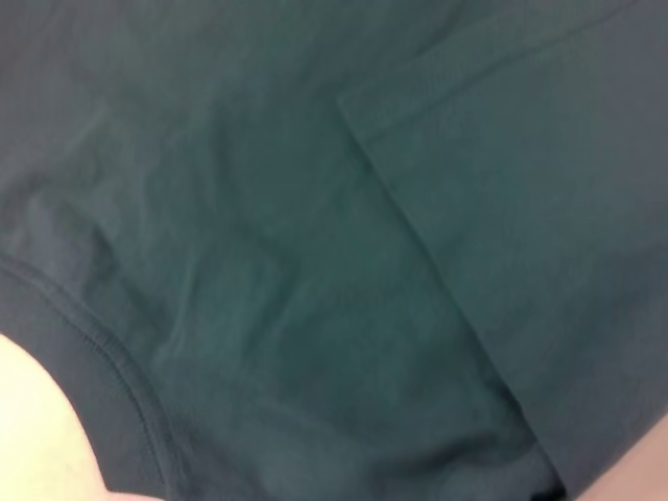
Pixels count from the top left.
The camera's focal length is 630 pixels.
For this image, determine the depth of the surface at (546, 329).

21.5 cm.

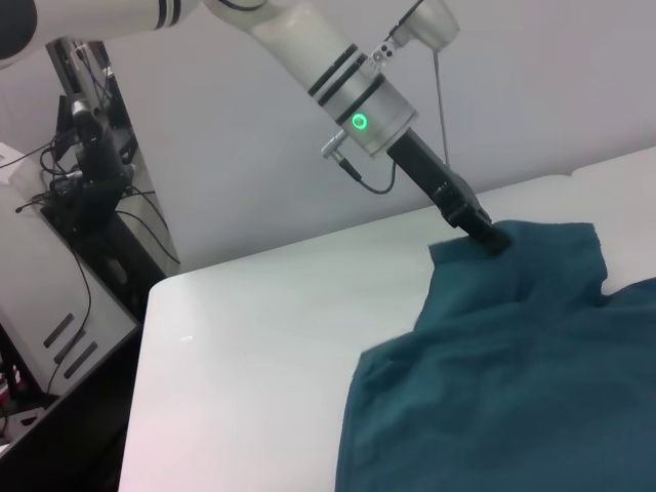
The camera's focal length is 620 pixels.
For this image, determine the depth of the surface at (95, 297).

181.3 cm.

